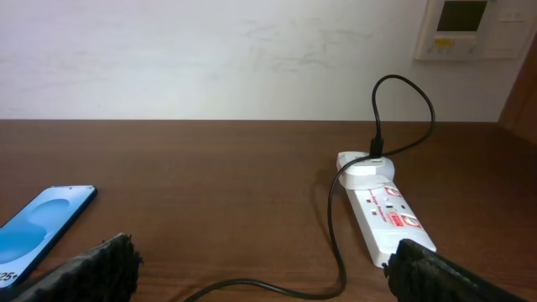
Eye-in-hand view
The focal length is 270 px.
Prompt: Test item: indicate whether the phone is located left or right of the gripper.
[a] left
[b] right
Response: [a] left

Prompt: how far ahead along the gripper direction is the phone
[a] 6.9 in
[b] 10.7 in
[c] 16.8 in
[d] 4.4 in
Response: [a] 6.9 in

